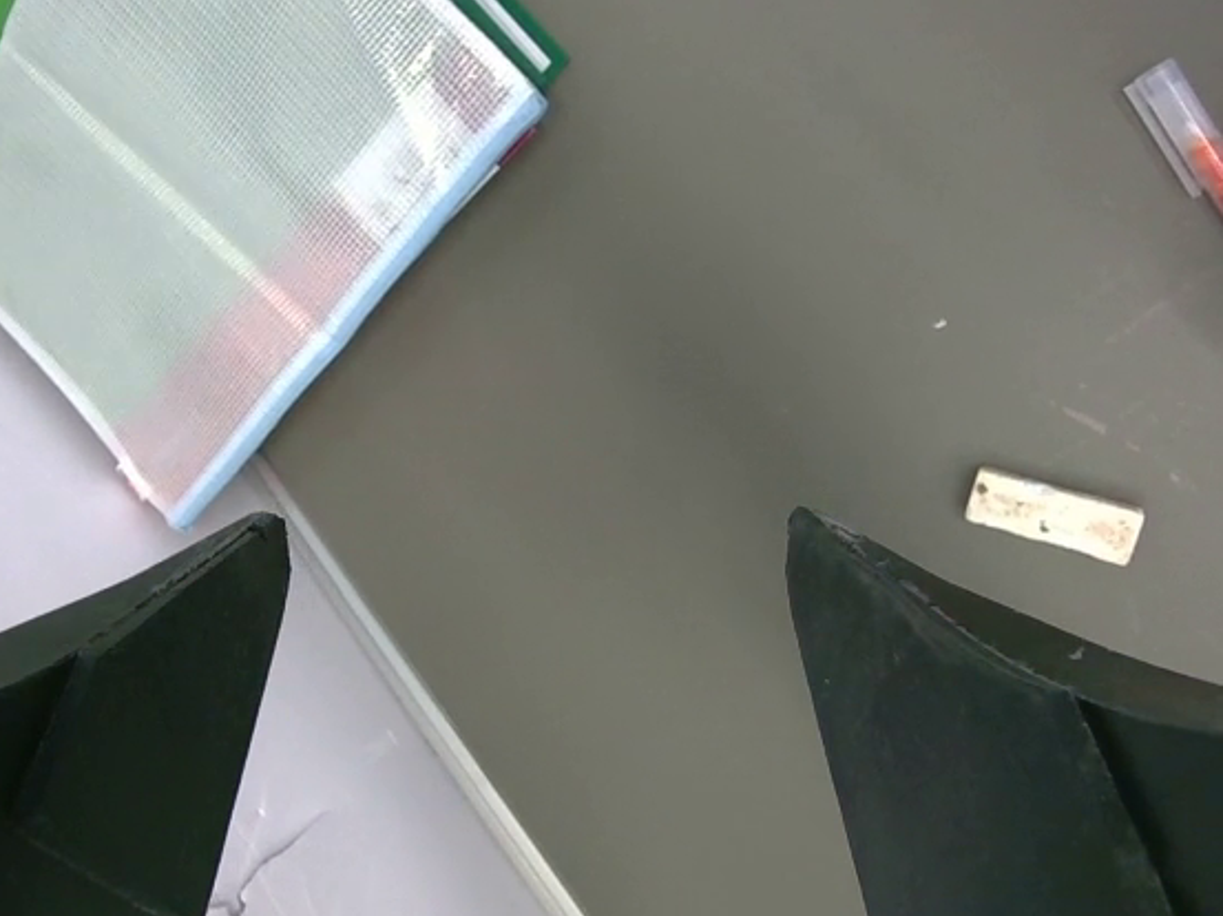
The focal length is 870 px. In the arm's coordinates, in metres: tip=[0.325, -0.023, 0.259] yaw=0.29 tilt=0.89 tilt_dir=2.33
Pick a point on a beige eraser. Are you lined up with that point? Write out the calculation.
Beige eraser: pixel (1033, 509)
Spot straight below the gripper: (824, 415)
Gap right in the picture ≈ 0.078 m
Gap up in the picture ≈ -0.030 m
Picture right, in the arm's axes = (cos(yaw), sin(yaw)) = (cos(0.29), sin(0.29)) = (0.958, 0.286)
Picture up, in the arm's axes = (-sin(yaw), cos(yaw)) = (-0.286, 0.958)
Move = gap right * picture right + gap up * picture up = 0.078 * (0.958, 0.286) + (-0.030) * (-0.286, 0.958) = (0.083, -0.006) m
New position = tip + move = (0.325, -0.023) + (0.083, -0.006) = (0.408, -0.029) m
Distance to move = sqrt(0.083^2 + (-0.006)^2) = 0.083 m
Lined up (within 0.02 m)? 0.083 >= 0.02, so no
